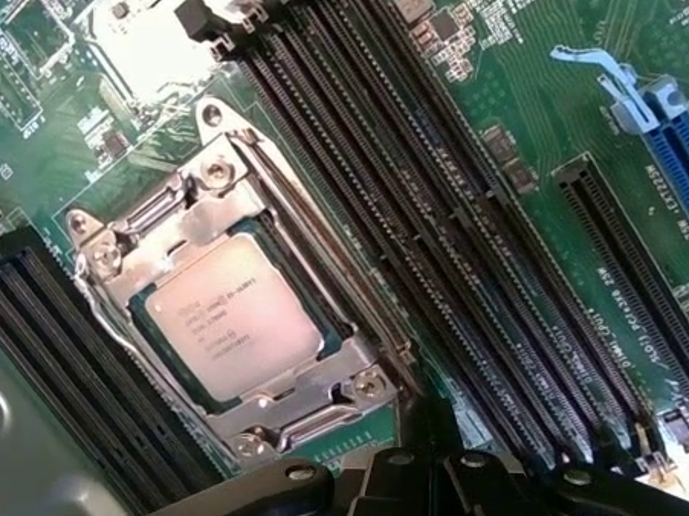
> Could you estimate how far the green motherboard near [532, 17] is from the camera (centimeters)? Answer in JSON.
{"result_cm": 12.8}
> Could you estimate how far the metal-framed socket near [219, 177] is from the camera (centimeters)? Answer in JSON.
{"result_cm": 15.6}
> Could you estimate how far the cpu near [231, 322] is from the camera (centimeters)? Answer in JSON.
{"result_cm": 16.7}
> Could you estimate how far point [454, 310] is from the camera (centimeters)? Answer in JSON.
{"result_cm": 15.0}
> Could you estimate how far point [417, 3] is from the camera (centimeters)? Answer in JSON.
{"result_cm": 13.1}
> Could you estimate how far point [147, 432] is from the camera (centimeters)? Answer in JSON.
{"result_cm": 19.8}
